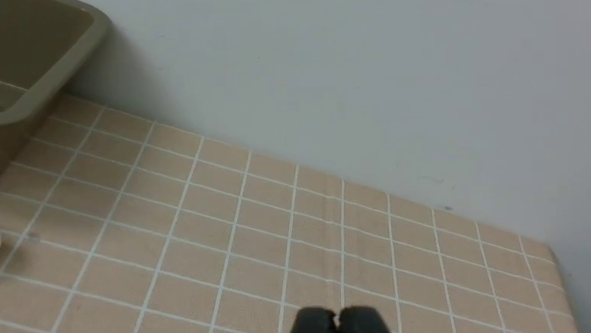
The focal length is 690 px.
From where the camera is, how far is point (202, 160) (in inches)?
25.30

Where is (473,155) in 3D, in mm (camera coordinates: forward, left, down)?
(662, -171, -11)

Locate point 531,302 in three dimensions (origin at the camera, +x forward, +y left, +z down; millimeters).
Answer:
(618, -213, 122)

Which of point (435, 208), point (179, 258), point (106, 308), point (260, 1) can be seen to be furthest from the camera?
point (435, 208)

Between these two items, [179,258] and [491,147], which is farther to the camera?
[491,147]

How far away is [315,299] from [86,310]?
171mm

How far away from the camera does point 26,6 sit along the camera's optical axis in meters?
0.61

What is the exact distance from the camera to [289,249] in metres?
0.57

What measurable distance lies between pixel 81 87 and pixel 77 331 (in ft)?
0.97

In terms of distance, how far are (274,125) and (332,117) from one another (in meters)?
0.06

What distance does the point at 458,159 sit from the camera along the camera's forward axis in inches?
26.22

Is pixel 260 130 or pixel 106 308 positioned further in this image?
pixel 260 130

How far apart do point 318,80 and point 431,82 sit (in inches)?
4.05

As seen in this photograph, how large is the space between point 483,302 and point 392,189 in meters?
0.15

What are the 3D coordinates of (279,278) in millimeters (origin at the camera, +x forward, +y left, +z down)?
(541, 13, 88)

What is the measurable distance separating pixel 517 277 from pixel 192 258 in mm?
311

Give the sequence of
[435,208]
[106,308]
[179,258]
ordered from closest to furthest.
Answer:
[106,308] < [179,258] < [435,208]

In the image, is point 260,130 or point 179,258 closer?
point 179,258

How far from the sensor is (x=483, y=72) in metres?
0.62

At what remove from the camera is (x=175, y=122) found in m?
0.68

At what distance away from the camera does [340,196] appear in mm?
665

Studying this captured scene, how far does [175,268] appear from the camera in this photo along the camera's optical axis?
51.6 centimetres

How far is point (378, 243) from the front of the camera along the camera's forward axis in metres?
0.62
